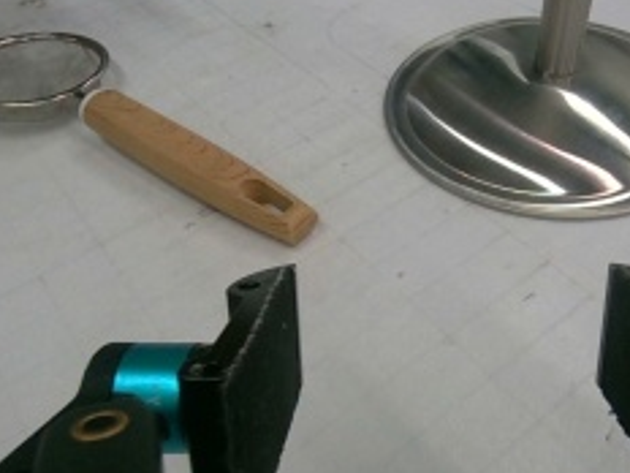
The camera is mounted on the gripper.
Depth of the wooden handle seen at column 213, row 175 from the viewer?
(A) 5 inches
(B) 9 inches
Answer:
(B) 9 inches
